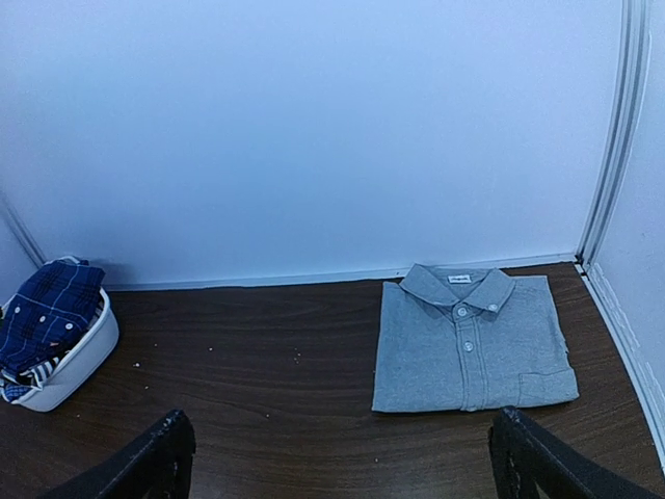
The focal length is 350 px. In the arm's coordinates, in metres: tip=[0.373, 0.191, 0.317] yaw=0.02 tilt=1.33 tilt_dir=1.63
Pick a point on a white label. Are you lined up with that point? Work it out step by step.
White label: pixel (455, 280)
Spot straight below the gripper: below the image
Gap right in the image ~ 0.126 m
Gap up in the image ~ 0.327 m
Image right, in the arm's axes = (cos(yaw), sin(yaw)) = (cos(0.02), sin(0.02)) = (1.000, 0.020)
Image up, in the arm's axes = (-sin(yaw), cos(yaw)) = (-0.020, 1.000)
Move = gap right * image right + gap up * image up = 0.126 * (1.000, 0.020) + 0.327 * (-0.020, 1.000) = (0.119, 0.330) m
Target = tip + move = (0.373, 0.191) + (0.119, 0.330) = (0.492, 0.521) m
Distance to move = sqrt(0.119**2 + 0.330**2) = 0.351 m
Lined up (within 0.02 m)? 0.351 >= 0.02, so no
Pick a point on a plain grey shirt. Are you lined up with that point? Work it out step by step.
Plain grey shirt: pixel (472, 340)
Spot straight below the gripper: below the image
Gap right in the image ~ 0.121 m
Gap up in the image ~ 0.217 m
Image right, in the arm's axes = (cos(yaw), sin(yaw)) = (cos(0.02), sin(0.02)) = (1.000, 0.020)
Image up, in the arm's axes = (-sin(yaw), cos(yaw)) = (-0.020, 1.000)
Move = gap right * image right + gap up * image up = 0.121 * (1.000, 0.020) + 0.217 * (-0.020, 1.000) = (0.117, 0.219) m
Target = tip + move = (0.373, 0.191) + (0.117, 0.219) = (0.490, 0.410) m
Distance to move = sqrt(0.117**2 + 0.219**2) = 0.248 m
Lined up (within 0.02 m)? 0.248 >= 0.02, so no
